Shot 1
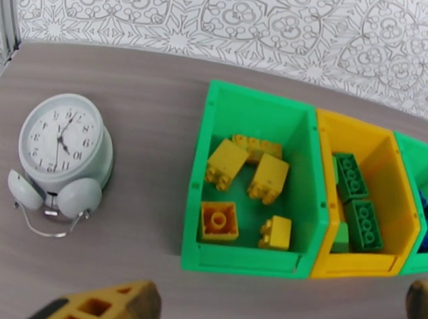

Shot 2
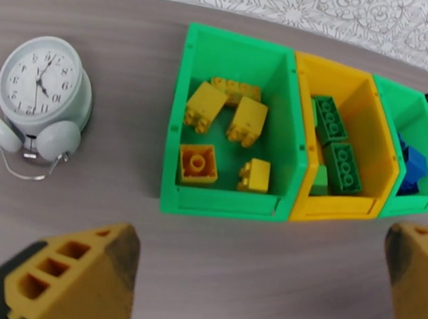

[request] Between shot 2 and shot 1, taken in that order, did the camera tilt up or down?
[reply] Up.
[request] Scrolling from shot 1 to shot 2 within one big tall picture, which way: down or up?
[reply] Down.
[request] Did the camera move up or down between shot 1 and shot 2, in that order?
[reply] Down.
